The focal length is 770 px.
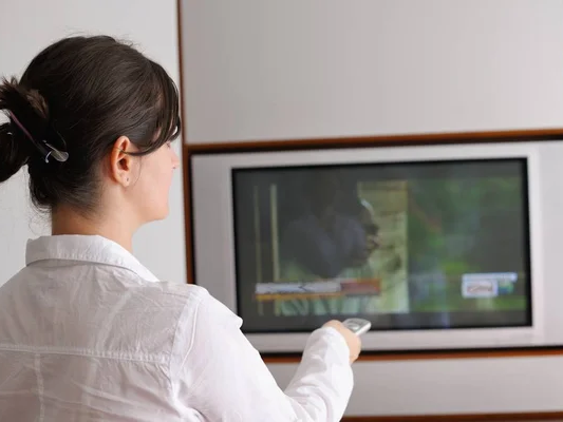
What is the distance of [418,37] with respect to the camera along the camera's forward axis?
85.2 inches

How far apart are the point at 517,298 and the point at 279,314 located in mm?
676

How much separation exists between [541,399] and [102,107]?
1761 mm

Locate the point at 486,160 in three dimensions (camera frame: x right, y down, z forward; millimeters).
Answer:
(578, -141, 2169)

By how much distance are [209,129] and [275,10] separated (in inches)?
15.2

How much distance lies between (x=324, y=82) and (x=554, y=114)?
2.11 ft

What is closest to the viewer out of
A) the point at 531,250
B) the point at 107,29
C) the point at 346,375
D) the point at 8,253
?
the point at 346,375

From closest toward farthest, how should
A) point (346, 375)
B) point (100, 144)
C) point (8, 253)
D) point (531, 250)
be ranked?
point (100, 144), point (346, 375), point (8, 253), point (531, 250)

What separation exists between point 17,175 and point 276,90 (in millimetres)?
1097

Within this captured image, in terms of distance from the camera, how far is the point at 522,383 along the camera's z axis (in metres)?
2.15

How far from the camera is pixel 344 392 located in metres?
0.93

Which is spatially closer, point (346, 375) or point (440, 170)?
point (346, 375)

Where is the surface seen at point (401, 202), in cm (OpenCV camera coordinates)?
(34, -3, 220)

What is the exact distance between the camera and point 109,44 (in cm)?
79

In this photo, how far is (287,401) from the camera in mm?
802

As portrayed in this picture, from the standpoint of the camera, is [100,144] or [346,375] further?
[346,375]

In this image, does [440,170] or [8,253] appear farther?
[440,170]

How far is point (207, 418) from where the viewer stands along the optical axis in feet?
2.41

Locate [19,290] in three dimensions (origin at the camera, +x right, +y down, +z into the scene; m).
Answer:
(-0.26, 0.08, 0.76)

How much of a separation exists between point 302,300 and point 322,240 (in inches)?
7.2

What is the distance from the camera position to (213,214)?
221 cm

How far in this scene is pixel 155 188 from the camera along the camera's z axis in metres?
0.85

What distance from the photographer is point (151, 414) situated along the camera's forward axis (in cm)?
71
